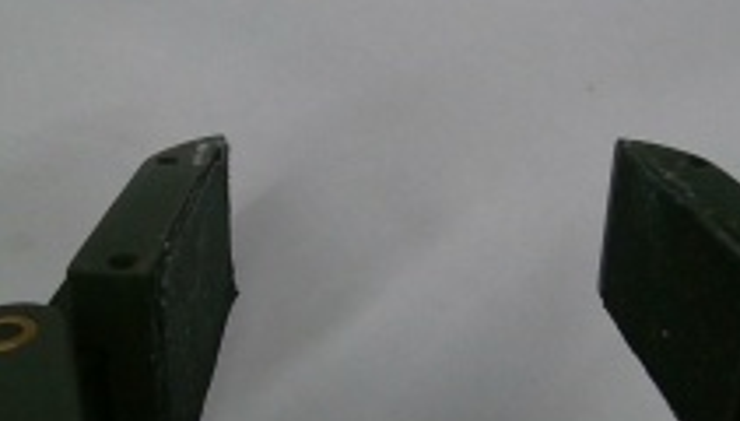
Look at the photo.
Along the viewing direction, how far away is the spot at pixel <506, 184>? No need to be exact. 146 mm.
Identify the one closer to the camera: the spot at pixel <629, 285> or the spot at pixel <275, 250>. The spot at pixel <629, 285>.
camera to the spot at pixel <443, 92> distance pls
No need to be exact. 148 mm.
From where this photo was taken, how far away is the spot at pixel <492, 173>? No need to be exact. 146 mm.
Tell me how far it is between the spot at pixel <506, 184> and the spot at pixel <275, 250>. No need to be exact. 47 mm.
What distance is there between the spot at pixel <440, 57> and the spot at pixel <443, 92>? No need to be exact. 8 mm.
